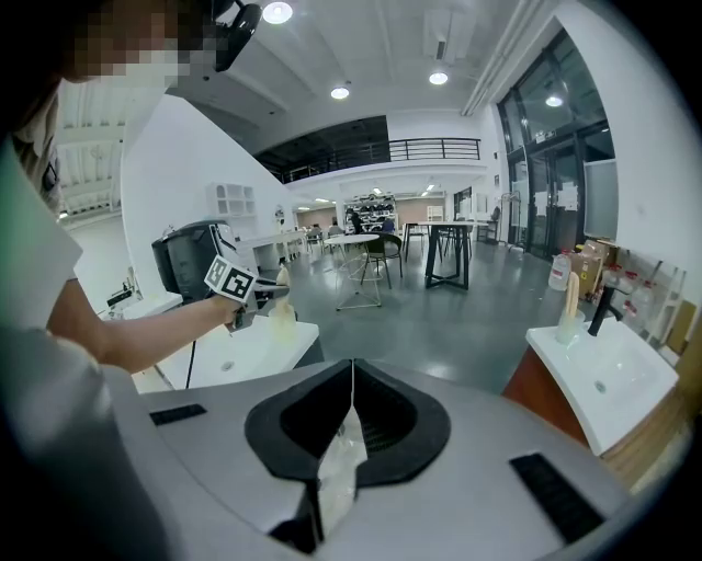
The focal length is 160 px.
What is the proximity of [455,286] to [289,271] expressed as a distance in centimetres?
294.1

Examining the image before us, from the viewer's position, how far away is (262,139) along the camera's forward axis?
17.731 feet

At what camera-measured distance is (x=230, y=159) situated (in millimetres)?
2454

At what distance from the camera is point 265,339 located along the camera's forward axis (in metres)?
0.51

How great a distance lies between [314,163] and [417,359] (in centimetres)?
772.2

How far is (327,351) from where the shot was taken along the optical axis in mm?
1068

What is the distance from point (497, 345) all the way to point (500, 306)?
2.121 ft

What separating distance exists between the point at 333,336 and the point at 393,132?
269.33 inches

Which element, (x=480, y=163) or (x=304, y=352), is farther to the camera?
(x=480, y=163)

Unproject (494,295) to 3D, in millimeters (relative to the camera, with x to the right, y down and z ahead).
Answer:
(1535, 182, 1500)

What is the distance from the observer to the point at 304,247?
5.26 meters

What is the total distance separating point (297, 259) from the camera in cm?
441.3

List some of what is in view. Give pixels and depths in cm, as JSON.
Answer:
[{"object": "cup", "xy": [282, 318], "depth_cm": 46.3}]

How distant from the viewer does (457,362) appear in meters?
0.84

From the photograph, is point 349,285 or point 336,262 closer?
point 349,285

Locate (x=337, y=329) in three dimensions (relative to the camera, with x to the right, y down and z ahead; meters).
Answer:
(-0.142, 0.412, 1.310)

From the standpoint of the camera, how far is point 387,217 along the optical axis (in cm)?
584.7

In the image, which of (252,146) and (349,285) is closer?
(349,285)
